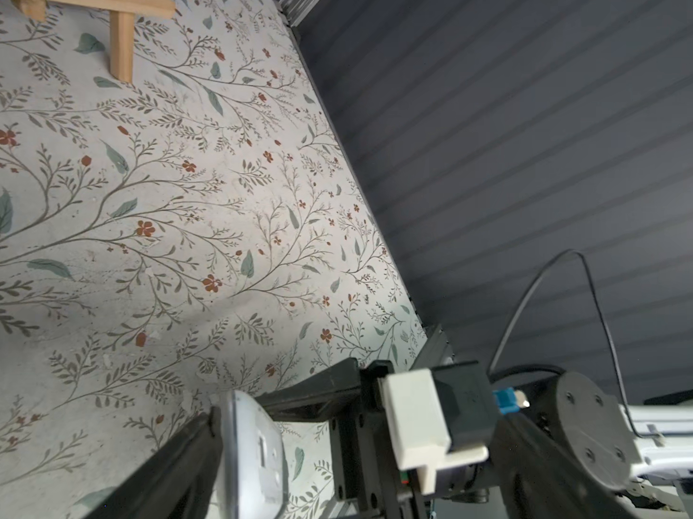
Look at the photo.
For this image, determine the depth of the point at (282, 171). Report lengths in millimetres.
around 462 mm
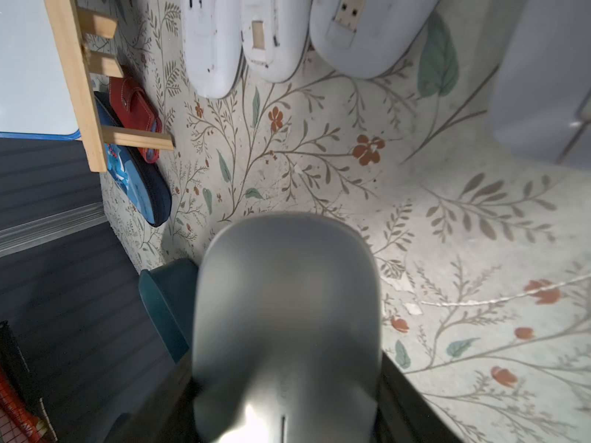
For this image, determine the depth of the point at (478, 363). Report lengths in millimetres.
around 153 mm
